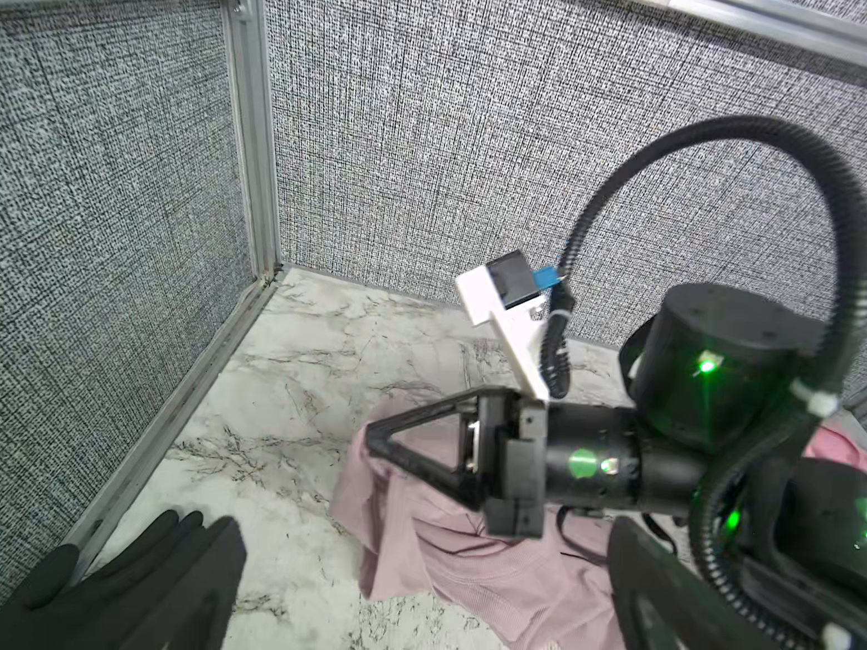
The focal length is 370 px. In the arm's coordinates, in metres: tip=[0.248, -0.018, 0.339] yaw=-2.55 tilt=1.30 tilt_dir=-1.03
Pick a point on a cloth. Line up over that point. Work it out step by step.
Cloth: pixel (529, 586)
Going straight down, the gripper lands: below the image
Gap right in the image ≈ 0.174 m
Gap up in the image ≈ 0.074 m
Image right, in the arm's axes = (cos(yaw), sin(yaw)) = (cos(-2.55), sin(-2.55)) = (-0.830, -0.558)
Image up, in the arm's axes = (-sin(yaw), cos(yaw)) = (0.558, -0.830)
Move = gap right · image right + gap up · image up = 0.174 · (-0.830, -0.558) + 0.074 · (0.558, -0.830) = (-0.103, -0.159) m
Goal = tip + move = (0.248, -0.018) + (-0.103, -0.159) = (0.145, -0.177) m
Length of the move = √((-0.103)² + (-0.159)²) = 0.189 m
Lined up to begin with (within 0.02 m)? 0.189 ≥ 0.02, so no
